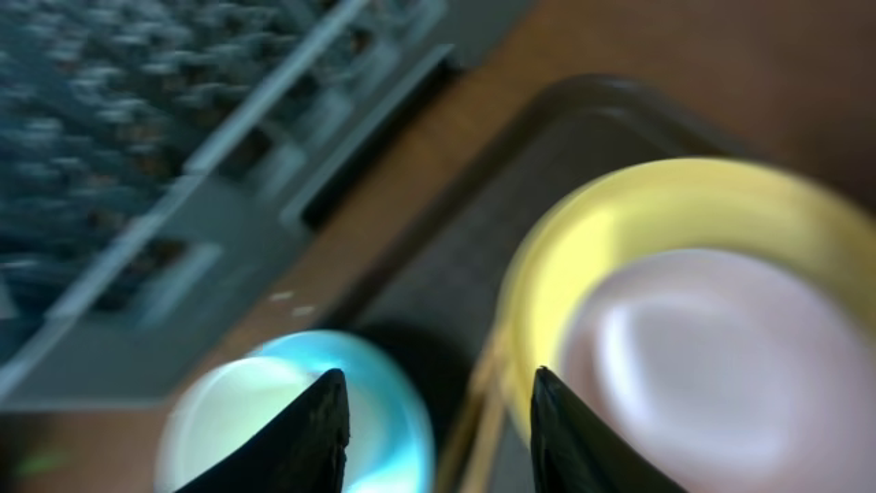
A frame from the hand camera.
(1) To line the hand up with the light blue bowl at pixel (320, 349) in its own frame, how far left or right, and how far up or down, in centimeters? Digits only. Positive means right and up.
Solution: -5.7, -6.8
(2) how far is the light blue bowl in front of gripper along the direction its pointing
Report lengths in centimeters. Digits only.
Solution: 10.7
